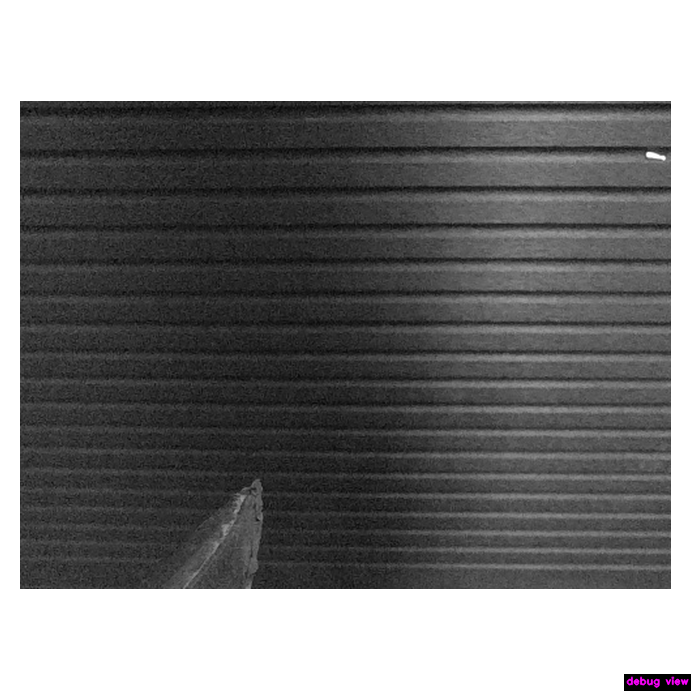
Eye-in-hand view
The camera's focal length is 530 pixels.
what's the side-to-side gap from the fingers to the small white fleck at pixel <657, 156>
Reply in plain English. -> For the small white fleck at pixel <657, 156>: 12.3cm to the right.
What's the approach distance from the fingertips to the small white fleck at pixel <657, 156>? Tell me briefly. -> The small white fleck at pixel <657, 156>: 25.4cm.
